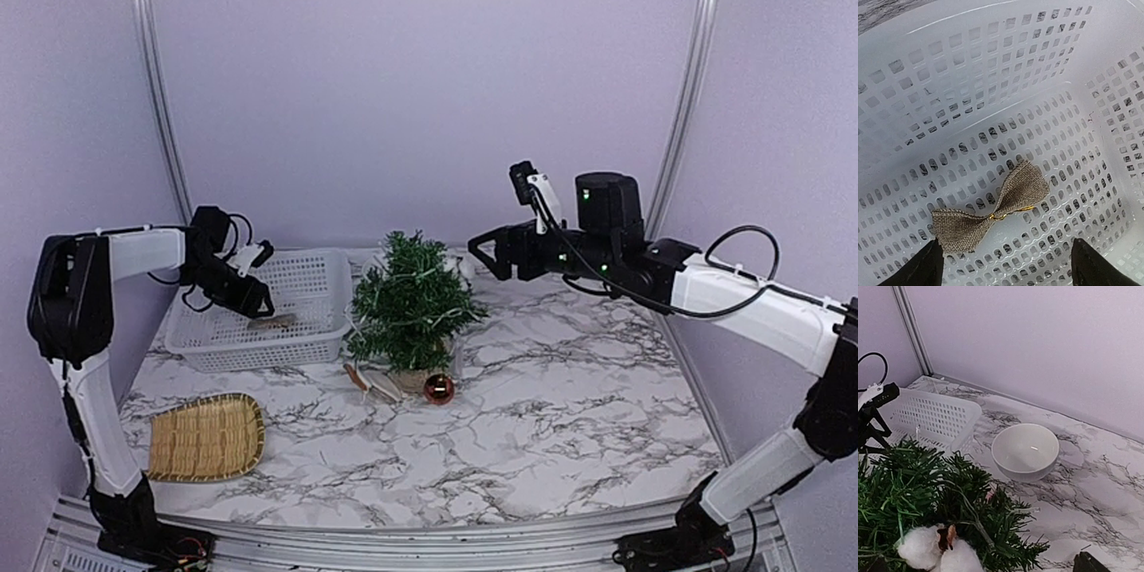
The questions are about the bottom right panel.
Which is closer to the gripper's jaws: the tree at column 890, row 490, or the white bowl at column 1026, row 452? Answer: the tree
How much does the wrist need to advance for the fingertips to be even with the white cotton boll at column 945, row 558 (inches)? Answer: 1.3 inches
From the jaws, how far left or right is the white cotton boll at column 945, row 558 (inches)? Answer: left 0.8 inches
